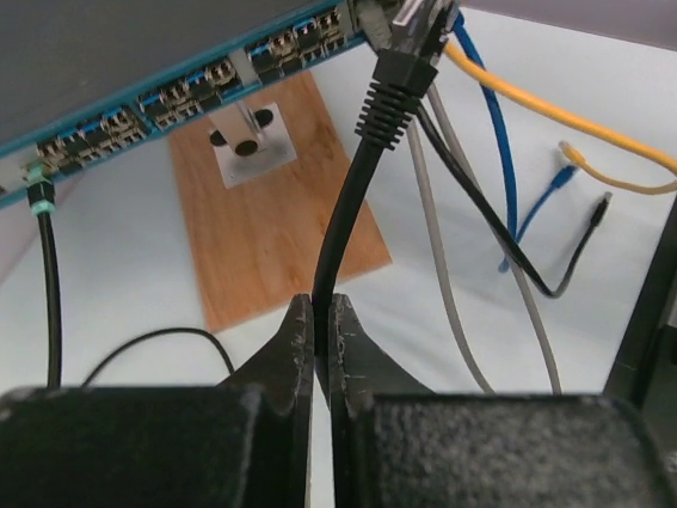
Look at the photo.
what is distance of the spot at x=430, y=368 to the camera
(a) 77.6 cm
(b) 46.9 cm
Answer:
b
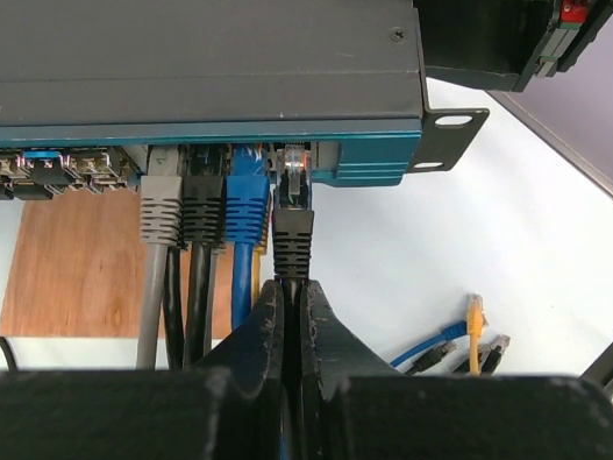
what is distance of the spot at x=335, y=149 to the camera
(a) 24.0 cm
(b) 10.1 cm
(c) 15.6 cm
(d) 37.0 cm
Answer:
c
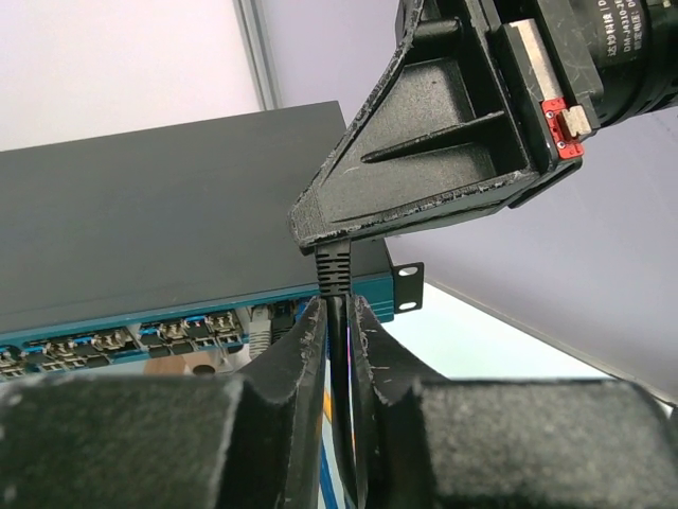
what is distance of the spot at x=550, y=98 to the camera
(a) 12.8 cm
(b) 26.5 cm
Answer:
a
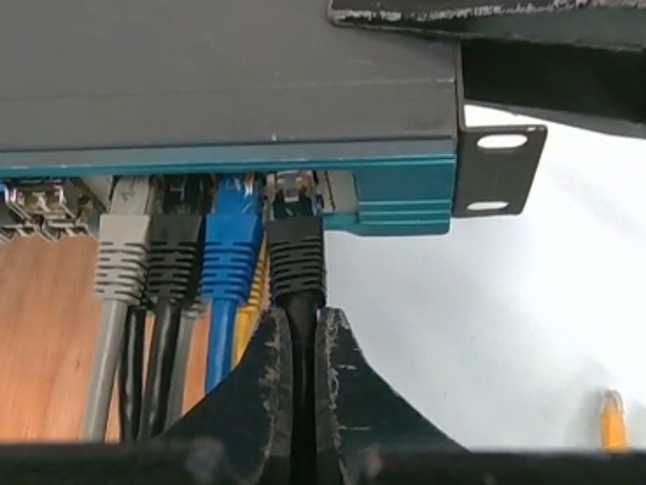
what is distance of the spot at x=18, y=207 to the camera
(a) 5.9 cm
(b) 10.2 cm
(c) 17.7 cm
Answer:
c
